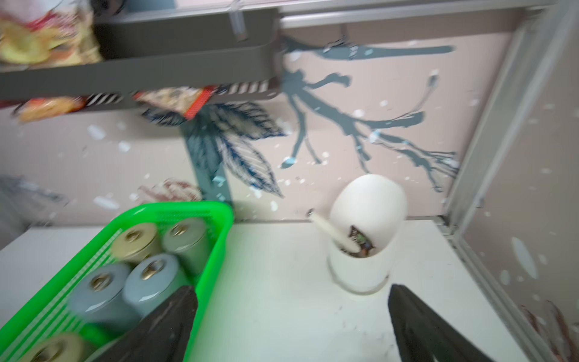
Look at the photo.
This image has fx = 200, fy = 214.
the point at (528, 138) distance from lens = 35.1 centimeters
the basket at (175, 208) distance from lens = 46.2 centimeters
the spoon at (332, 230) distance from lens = 33.2 centimeters
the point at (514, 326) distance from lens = 35.5 centimeters
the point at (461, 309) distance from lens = 34.4 centimeters
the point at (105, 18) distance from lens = 31.1 centimeters
